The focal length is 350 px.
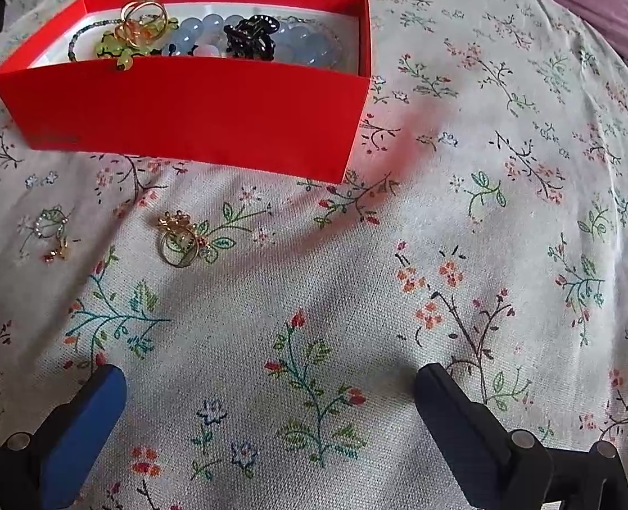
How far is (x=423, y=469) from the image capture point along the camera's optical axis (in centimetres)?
9.9

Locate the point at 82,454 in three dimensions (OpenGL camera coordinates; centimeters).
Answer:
(-5.8, -5.1, -6.3)

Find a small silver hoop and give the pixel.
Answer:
[47, 222]

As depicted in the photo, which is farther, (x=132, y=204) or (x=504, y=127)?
(x=504, y=127)

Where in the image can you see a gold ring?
(176, 239)

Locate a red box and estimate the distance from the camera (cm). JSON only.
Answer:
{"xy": [193, 113], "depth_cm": 12.5}

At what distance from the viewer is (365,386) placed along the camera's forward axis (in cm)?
11.2

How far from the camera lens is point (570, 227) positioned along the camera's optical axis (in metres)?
0.157

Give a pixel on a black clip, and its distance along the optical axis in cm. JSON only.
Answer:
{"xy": [252, 35], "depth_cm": 12.8}

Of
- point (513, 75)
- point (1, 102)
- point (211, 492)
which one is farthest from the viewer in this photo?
point (513, 75)

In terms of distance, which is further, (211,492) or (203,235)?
(203,235)

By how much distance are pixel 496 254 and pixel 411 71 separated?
0.455ft

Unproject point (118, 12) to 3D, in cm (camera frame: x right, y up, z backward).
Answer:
(-11.5, 15.4, -15.0)

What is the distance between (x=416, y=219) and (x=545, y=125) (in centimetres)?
15.8

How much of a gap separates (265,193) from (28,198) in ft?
0.405

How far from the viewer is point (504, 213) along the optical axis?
0.500ft

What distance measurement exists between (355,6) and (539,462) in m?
0.207

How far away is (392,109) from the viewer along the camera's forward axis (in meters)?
0.184

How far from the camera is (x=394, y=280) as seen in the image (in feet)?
0.425

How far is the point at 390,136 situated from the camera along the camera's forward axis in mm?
172

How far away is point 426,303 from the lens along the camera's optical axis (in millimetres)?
127
